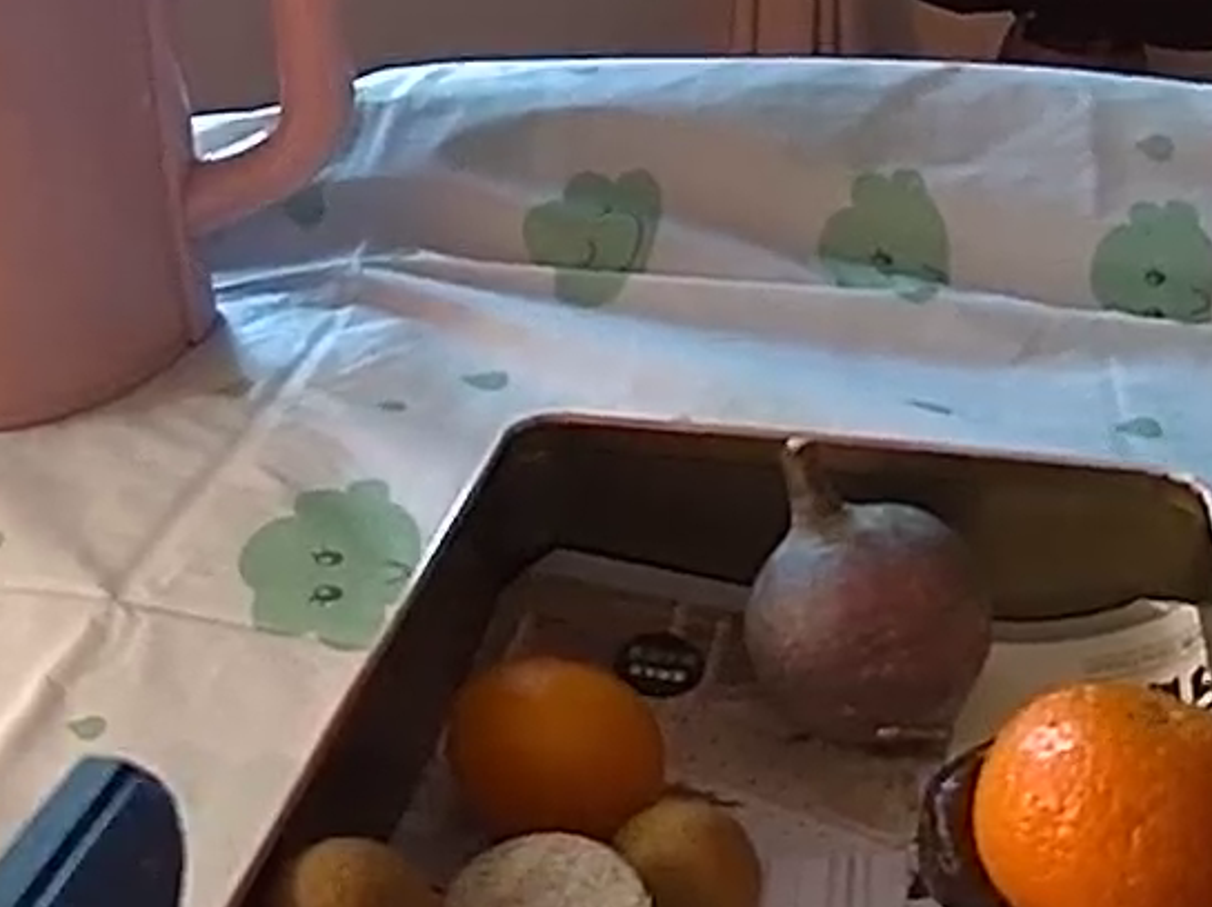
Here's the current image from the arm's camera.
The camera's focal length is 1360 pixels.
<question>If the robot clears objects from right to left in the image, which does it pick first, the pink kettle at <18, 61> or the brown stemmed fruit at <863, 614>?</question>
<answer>The brown stemmed fruit.</answer>
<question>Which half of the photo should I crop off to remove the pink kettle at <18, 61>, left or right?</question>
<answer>Left.</answer>
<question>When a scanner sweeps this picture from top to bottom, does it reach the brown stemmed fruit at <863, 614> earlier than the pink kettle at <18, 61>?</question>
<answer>No.</answer>
